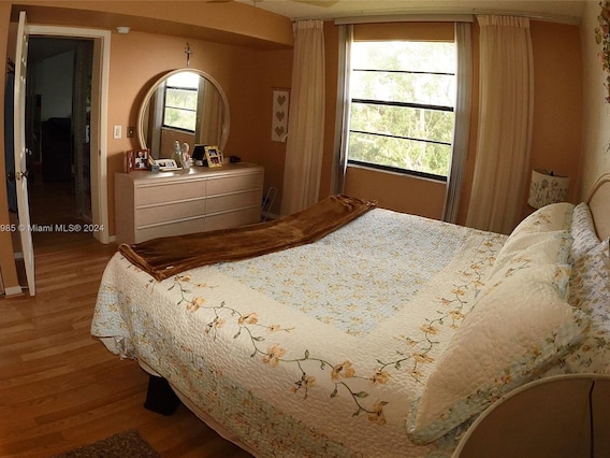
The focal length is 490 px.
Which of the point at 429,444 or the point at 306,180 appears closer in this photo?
the point at 429,444

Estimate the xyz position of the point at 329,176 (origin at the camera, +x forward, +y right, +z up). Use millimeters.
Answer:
(5169, 257, 553)

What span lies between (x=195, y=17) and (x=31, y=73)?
3.21 m

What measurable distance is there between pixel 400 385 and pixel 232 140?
444cm

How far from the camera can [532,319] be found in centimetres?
130

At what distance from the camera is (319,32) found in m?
4.85

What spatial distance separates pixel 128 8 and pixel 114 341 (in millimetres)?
2507

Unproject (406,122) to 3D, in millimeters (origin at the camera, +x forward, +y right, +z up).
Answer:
(4650, 970, 1021)

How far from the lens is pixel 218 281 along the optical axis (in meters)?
2.18

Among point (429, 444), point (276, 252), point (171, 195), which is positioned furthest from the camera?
point (171, 195)

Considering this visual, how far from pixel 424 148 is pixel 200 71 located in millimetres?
2372

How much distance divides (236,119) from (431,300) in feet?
13.0

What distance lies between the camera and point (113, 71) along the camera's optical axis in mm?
4398

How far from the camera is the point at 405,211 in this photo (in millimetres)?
4697

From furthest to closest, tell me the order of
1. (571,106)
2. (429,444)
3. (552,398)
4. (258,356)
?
1. (571,106)
2. (258,356)
3. (429,444)
4. (552,398)

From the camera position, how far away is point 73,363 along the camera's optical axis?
2.68 m

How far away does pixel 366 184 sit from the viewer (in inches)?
194

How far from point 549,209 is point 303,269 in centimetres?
140

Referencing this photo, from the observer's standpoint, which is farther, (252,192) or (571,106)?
(252,192)

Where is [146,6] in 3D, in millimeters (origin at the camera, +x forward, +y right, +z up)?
(3679, -1191, 1667)

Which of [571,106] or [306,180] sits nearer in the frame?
[571,106]

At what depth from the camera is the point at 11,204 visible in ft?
11.1

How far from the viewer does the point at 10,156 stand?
331 cm
